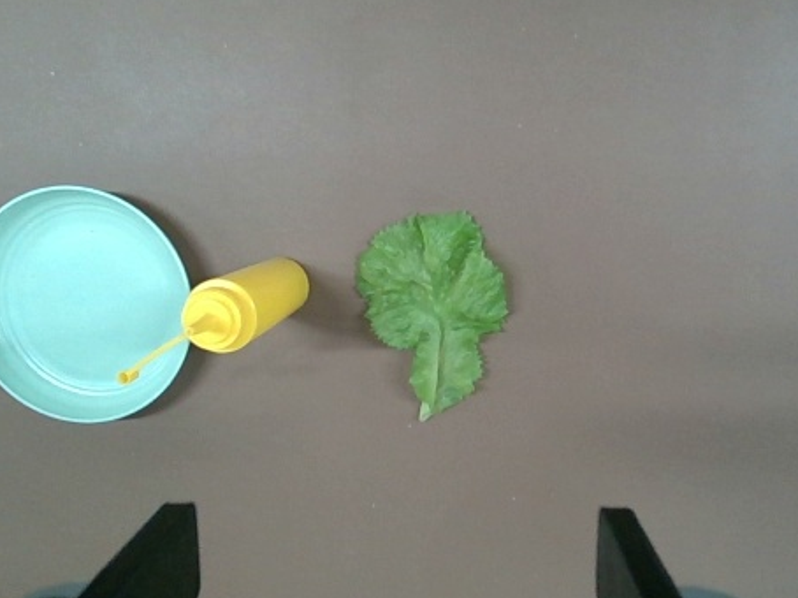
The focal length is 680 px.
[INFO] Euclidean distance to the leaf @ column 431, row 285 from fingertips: 38.4 cm
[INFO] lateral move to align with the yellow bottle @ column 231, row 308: Left by 12.2 cm
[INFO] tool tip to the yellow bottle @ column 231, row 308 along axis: 26.1 cm
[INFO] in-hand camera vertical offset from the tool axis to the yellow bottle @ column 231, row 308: Up by 0.9 cm
